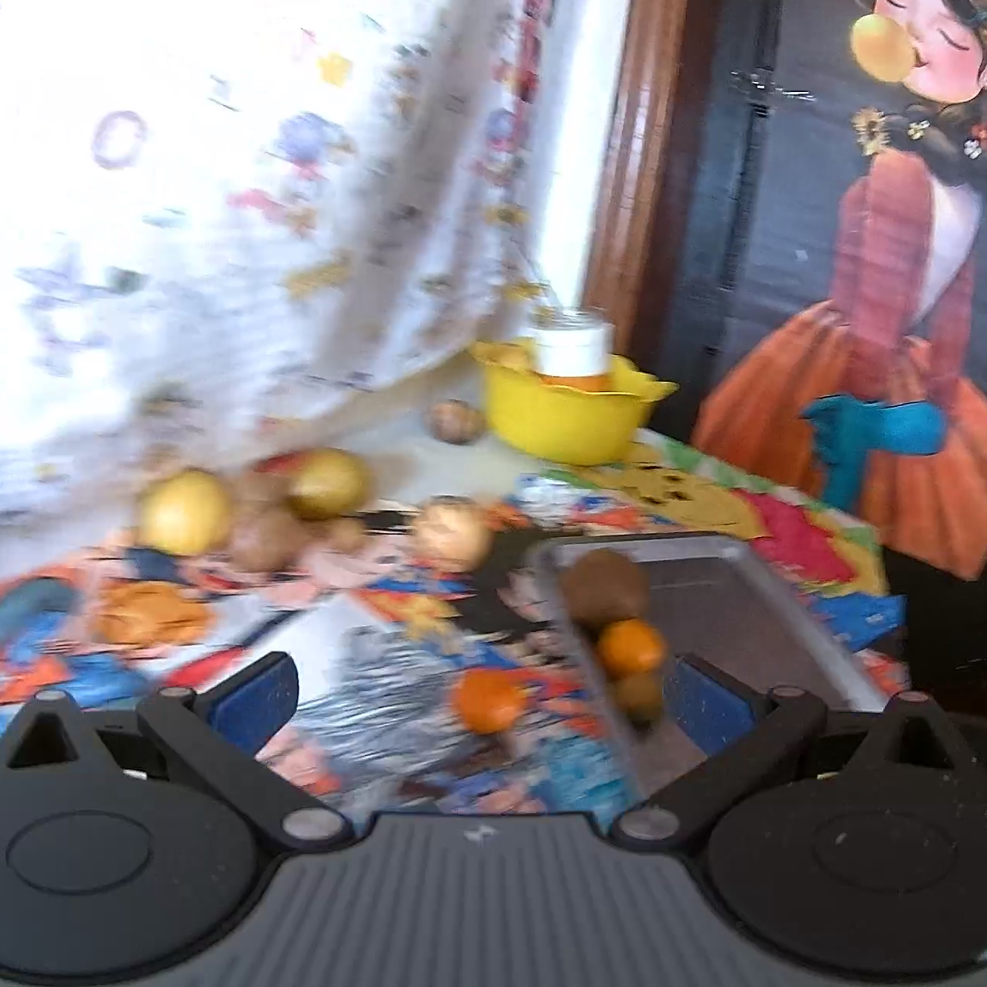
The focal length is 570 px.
Input: If the tray at pixel <718, 604> were picked up and set down at the yellow fruit at pixel <186, 510>, which way would it have moved across the image: left or right? Format: JSON
Output: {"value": "left"}
Input: Which way, right or left, should the golden fruit at pixel <332, 482> be shifted to be centred horizontally in the image? Format: JSON
Output: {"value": "right"}
Input: Given that the kiwi at pixel <602, 587> won't move, must the golden fruit at pixel <332, 482> go left or right to reach it? Format: JSON
Output: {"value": "right"}
Input: width of the kiwi at pixel <602, 587> more than 30 mm? Format: JSON
Output: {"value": true}
